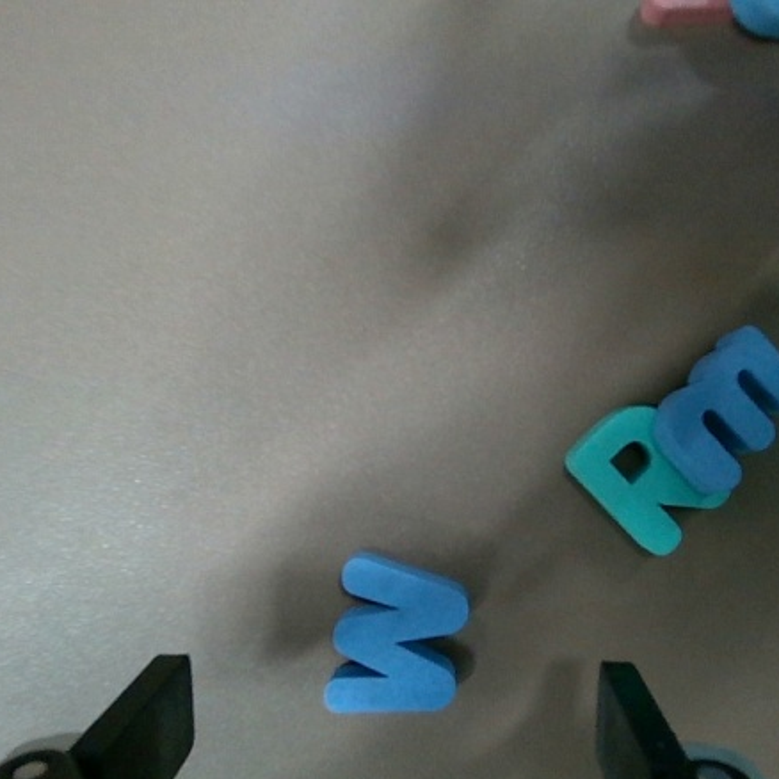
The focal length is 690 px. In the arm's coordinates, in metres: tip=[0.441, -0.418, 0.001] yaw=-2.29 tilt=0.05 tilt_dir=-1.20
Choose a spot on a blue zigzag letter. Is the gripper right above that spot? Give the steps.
Blue zigzag letter: at (395, 674)
Where the gripper would land: (396, 693)
Gap right in the image ~ 0.000 m
Gap up in the image ~ 0.004 m
Image right, in the arm's axes = (cos(yaw), sin(yaw)) = (cos(-2.29), sin(-2.29)) = (-0.659, -0.752)
Image up, in the arm's axes = (-sin(yaw), cos(yaw)) = (0.752, -0.659)
Move = gap right * image right + gap up * image up = 0.000 * (-0.659, -0.752) + 0.004 * (0.752, -0.659) = (0.003, -0.003) m
New position = tip + move = (0.441, -0.418) + (0.003, -0.003) = (0.444, -0.421) m
Length of the move = sqrt(0.003**2 + (-0.003)**2) = 0.004 m
Lined up (within 0.02 m)? 0.004 < 0.02, so yes
